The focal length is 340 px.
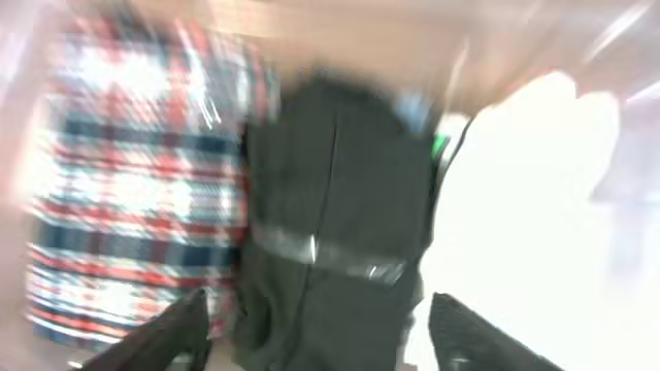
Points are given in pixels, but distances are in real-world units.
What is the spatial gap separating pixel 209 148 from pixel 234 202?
0.036m

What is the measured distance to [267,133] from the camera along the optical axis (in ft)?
0.688

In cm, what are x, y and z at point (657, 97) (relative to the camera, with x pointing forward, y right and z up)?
(17.0, 16.9, 4.4)

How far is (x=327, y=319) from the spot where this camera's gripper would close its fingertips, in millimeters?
96

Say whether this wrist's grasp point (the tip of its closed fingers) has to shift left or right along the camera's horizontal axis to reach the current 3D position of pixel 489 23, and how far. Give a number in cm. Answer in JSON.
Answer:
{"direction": "right", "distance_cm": 8.9}

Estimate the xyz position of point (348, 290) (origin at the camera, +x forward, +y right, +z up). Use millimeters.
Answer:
(185, 12, -59)

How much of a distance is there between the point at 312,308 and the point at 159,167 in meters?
0.124

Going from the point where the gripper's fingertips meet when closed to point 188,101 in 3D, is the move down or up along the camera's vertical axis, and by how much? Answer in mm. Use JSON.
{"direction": "up", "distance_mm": 84}

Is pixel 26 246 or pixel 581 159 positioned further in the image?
pixel 26 246

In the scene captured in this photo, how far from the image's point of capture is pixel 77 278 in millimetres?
208

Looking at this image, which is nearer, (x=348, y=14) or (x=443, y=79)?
(x=348, y=14)

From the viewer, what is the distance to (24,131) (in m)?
0.224

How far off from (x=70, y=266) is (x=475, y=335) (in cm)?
23.7

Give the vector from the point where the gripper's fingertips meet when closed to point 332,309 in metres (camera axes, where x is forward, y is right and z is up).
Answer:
(0.087, 0.003, -0.034)

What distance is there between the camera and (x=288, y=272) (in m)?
0.189

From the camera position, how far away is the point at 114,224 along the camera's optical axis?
0.677ft

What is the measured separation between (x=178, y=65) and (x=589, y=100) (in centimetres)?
24.5

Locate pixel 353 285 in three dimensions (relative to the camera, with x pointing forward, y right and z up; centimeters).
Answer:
(18.6, 1.5, -5.7)

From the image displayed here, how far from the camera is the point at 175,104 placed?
199 millimetres

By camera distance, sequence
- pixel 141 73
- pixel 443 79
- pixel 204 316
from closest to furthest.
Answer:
pixel 204 316, pixel 141 73, pixel 443 79

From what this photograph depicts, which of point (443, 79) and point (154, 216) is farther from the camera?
point (443, 79)

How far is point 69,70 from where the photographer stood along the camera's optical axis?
0.199 metres

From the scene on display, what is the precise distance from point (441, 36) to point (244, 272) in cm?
18.5

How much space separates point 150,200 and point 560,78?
0.867ft

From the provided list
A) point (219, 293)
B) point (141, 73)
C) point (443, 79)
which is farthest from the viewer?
point (443, 79)

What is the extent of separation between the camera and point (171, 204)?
0.669ft

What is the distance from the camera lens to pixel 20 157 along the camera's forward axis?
0.738ft
